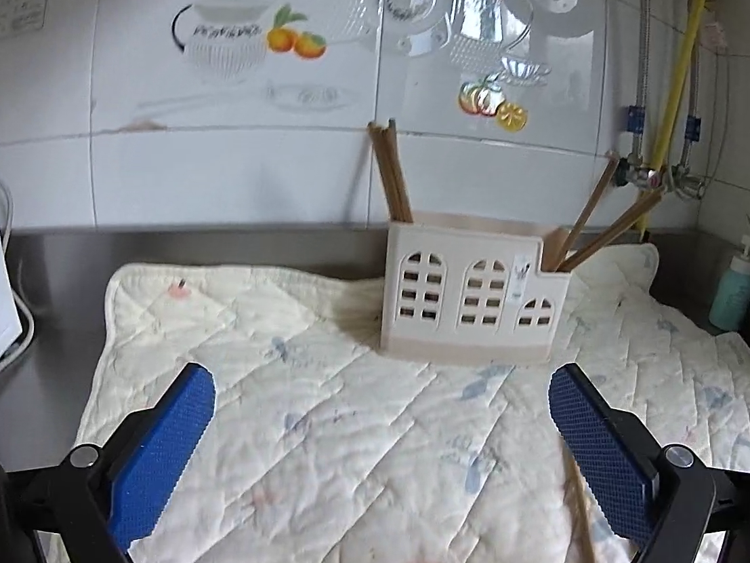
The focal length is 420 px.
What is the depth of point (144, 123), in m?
0.388
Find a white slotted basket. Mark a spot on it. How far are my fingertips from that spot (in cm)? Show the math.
Where the fingertips would meet: pixel (382, 355), depth ≈ 13.1 cm
White slotted basket: pixel (467, 292), depth ≈ 39.8 cm
Ahead = object depth − fingertip depth = 39.8 − 13.1 = 26.7 cm
Right of the fingertips ≈ 8.2 cm
Down from the fingertips ≈ 1.0 cm
Straight-line distance = √(ahead² + right² + down²) = √(26.7² + 8.2² + 1.0²) = 27.9 cm
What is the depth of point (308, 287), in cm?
45.0
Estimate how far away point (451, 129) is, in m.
0.481
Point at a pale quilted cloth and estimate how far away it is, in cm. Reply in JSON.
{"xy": [366, 519], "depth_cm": 23.0}
